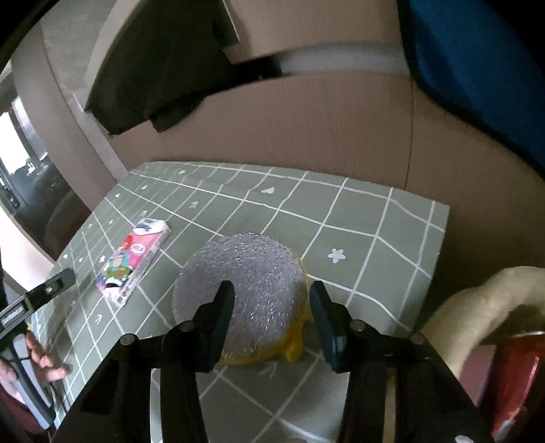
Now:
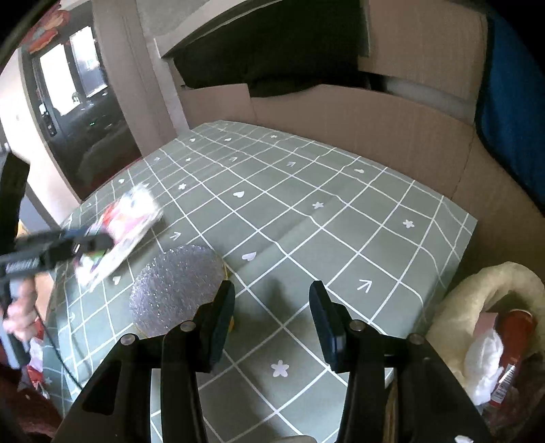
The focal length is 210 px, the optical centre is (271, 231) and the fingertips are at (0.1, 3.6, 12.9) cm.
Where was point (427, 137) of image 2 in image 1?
[347, 116]
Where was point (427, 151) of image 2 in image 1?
[353, 134]
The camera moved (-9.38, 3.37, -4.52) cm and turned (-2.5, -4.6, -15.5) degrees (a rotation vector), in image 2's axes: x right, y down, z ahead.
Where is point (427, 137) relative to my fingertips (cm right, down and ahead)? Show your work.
In image 1: (347, 116)
Lens distortion: too large to triangulate
Depth ≈ 19.6 cm
Right of the camera ≈ 20.3 cm
Down from the camera ≈ -12.1 cm
Offset = (right, down, depth) - fingertips = (20.3, -12.1, 19.6) - (0.1, 3.6, 12.9) = (20.2, -15.7, 6.7) cm
Between the fingers? no
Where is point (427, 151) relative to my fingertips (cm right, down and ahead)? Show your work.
In image 1: (353, 134)
Lens distortion: too large to triangulate
Depth ≈ 20.7 cm
Right of the camera ≈ 20.9 cm
Down from the camera ≈ -10.6 cm
Offset = (right, down, depth) - fingertips = (20.9, -10.6, 20.7) - (0.1, 3.6, 12.9) = (20.8, -14.2, 7.8) cm
Between the fingers? no
